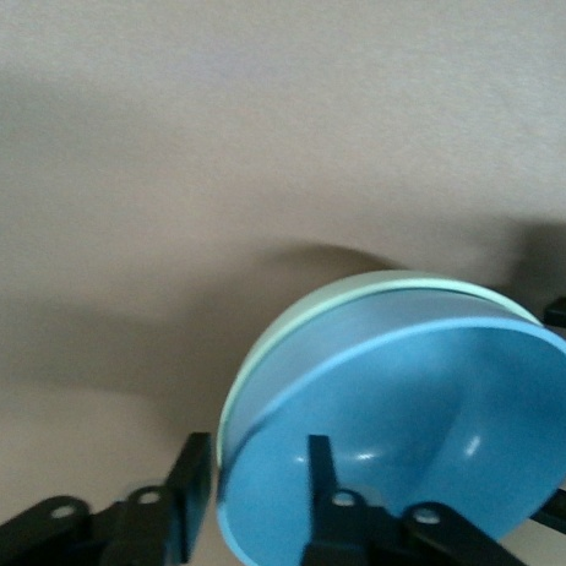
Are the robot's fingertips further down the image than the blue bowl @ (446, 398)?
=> yes
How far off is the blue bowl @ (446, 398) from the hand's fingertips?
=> 97 mm
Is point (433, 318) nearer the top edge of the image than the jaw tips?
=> yes
